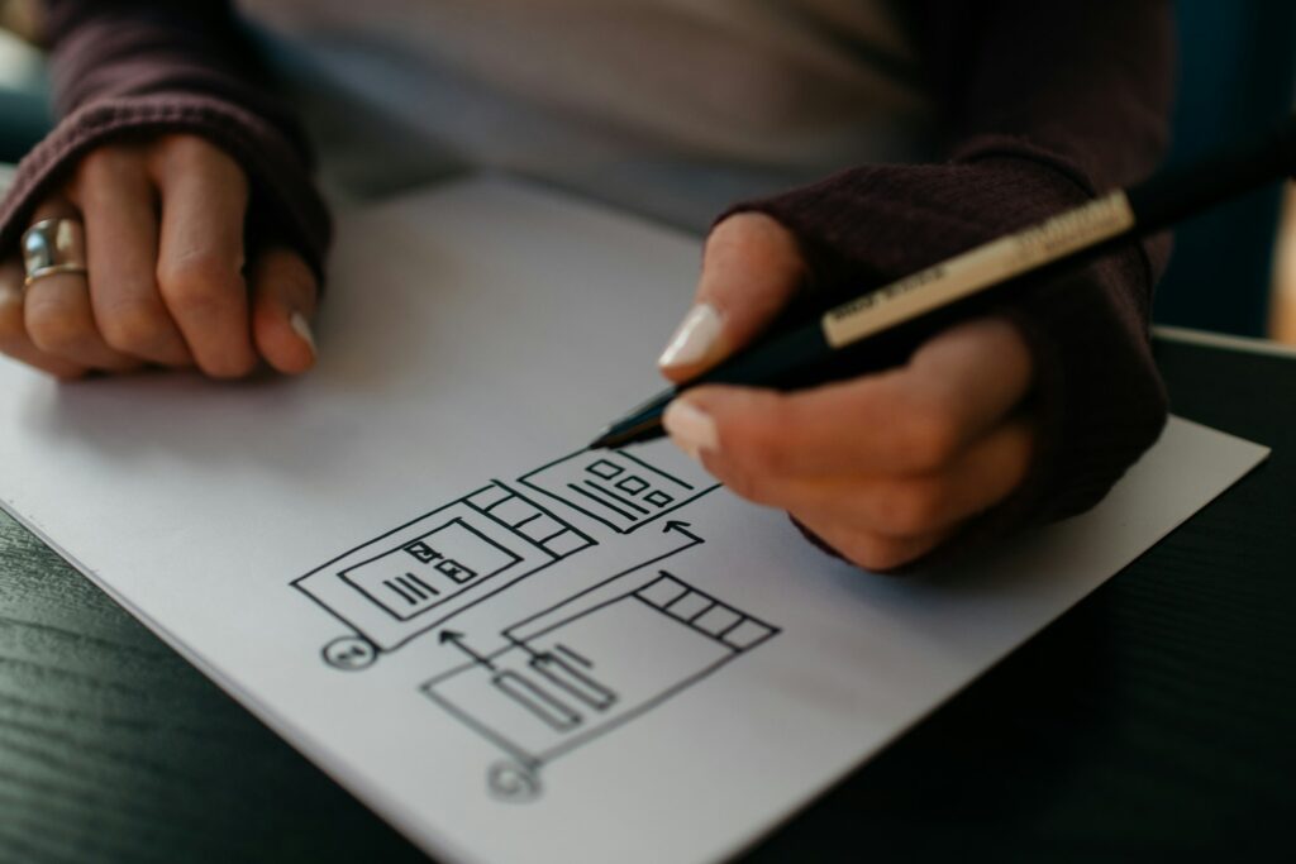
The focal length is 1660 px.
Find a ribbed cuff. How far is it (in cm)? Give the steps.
Position in the image: (1053, 314)
Opposite edges: (881, 166), (1134, 457)
Size in pixels = √((1134 − 881)² + (457 − 166)²) = 386 px
Physical size ≈ 8.5 cm
Depth = focal length × physical size / size in pixels = 1660 × 8.5 / 386 = 36.6 cm
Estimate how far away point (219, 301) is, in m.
0.471
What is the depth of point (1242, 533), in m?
0.401
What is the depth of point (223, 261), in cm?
47.6
